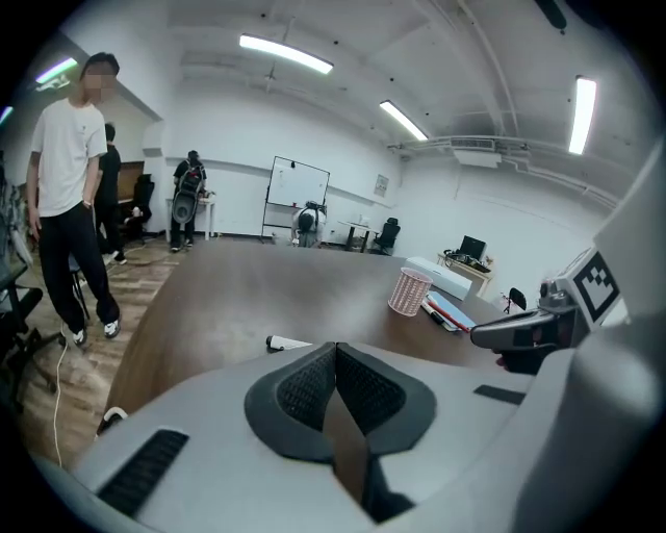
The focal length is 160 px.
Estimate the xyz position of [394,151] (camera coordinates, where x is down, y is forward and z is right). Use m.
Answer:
(-3.338, 3.853, 1.768)

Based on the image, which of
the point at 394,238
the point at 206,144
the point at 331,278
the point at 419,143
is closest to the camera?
the point at 331,278

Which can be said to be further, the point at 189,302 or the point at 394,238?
the point at 394,238

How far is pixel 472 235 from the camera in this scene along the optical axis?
2.69m

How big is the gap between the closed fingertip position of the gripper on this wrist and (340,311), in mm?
214

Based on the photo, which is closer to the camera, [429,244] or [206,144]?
[206,144]

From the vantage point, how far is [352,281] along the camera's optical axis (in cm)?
47.8

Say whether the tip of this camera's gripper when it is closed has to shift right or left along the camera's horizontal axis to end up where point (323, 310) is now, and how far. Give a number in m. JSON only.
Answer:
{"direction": "left", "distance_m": 0.031}

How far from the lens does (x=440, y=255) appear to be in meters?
2.59

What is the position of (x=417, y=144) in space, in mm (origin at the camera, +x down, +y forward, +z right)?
(-2989, 3041, 2050)

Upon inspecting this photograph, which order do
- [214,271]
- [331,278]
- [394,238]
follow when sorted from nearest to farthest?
1. [214,271]
2. [331,278]
3. [394,238]

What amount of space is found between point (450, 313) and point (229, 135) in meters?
3.82

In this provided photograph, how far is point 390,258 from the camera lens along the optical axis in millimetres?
945

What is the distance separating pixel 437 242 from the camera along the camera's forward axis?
3378mm

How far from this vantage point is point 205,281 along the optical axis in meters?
0.28

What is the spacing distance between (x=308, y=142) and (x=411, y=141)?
7.988 feet

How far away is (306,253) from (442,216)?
3966 millimetres

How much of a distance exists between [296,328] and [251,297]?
0.378 ft

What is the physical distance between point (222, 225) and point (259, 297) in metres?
3.28

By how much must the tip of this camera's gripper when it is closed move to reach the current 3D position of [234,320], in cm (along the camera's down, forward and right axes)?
(3.4, 10.9, -16.7)

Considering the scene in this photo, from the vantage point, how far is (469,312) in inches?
18.34

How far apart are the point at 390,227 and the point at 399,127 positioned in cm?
260.5

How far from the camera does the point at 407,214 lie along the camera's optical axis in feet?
13.49

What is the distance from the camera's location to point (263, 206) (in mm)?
2945

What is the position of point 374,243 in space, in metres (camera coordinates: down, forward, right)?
(-0.667, 4.584, 1.182)

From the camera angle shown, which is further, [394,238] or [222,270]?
[394,238]

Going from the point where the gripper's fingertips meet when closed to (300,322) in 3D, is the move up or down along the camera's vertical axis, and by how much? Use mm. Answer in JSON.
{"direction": "down", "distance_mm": 45}
